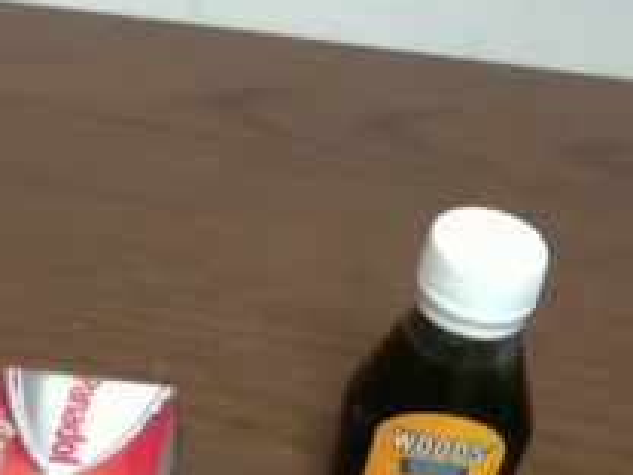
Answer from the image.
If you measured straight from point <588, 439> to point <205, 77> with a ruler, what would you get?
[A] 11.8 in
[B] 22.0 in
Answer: [A] 11.8 in
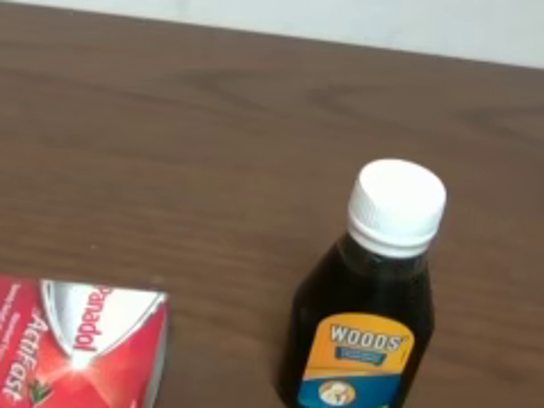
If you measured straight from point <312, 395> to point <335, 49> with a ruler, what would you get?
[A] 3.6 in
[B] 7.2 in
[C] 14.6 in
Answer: [C] 14.6 in
